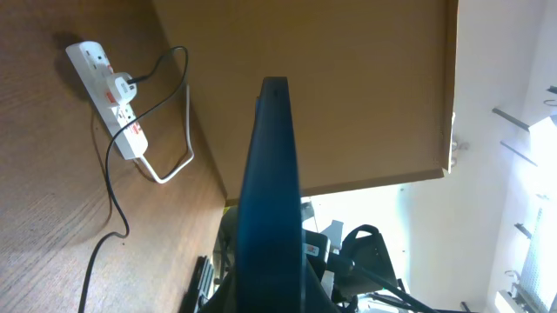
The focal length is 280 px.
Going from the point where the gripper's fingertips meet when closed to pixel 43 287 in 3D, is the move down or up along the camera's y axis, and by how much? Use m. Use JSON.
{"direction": "down", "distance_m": 0.121}

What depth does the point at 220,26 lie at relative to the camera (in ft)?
2.538

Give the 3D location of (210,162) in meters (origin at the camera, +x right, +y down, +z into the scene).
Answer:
(-0.232, 0.016, 0.956)

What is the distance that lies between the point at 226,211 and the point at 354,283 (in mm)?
808

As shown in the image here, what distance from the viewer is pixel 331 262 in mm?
221

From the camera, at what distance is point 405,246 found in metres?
3.023

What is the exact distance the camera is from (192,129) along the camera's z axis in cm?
85.8

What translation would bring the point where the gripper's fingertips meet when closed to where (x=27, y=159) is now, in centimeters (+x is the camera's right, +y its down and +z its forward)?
(-30.7, -3.1, 24.7)

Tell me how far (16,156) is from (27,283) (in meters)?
0.147

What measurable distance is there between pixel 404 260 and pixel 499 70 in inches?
81.59

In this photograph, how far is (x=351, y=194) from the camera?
109.29 inches

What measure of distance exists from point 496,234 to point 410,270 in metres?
0.945

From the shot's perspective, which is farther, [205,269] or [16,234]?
[205,269]

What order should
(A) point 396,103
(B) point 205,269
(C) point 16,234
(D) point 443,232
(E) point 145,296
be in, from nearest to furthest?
(C) point 16,234 → (E) point 145,296 → (B) point 205,269 → (A) point 396,103 → (D) point 443,232

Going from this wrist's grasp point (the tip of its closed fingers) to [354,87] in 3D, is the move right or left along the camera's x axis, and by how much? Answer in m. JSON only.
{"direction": "right", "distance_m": 0.225}

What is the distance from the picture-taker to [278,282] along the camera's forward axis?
65 mm

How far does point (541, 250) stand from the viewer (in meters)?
2.342

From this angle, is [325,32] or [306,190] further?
[306,190]

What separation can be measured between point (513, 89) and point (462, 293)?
95.11 inches

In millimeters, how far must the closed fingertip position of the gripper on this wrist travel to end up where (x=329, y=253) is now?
134

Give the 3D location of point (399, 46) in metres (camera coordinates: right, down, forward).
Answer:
(0.330, -0.305, 0.771)

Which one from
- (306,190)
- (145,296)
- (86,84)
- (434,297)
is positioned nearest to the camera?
(86,84)

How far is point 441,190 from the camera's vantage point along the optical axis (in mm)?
2688

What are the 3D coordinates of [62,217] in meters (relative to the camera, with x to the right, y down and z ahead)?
(-0.289, 0.081, 0.373)

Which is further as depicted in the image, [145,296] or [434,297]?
[434,297]

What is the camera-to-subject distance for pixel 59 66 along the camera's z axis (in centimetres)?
41.7

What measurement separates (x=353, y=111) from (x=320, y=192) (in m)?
0.319
